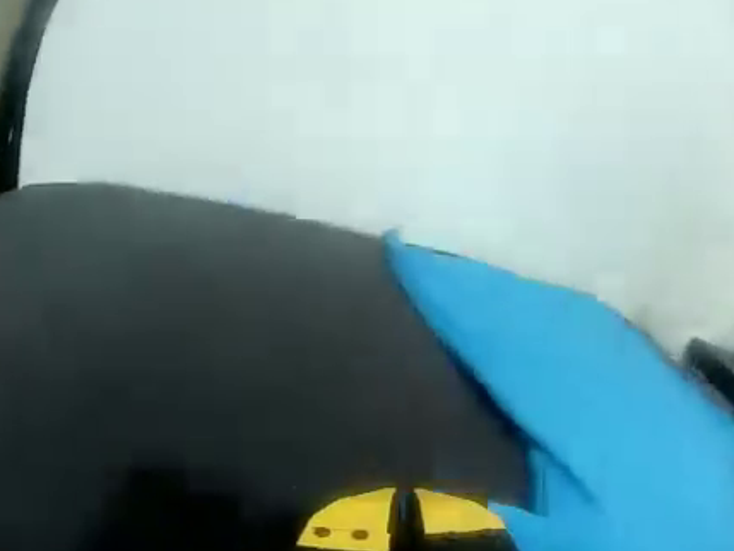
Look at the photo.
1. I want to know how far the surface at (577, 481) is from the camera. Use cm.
16.2
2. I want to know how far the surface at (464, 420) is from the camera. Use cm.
20.5
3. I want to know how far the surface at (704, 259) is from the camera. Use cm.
76.2
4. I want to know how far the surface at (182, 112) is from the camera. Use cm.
43.7
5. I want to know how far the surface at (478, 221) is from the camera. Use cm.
60.1
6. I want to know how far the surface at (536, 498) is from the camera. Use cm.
15.1
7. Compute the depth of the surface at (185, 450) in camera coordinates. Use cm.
12.8
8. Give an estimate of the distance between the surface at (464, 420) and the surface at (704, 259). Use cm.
113.2
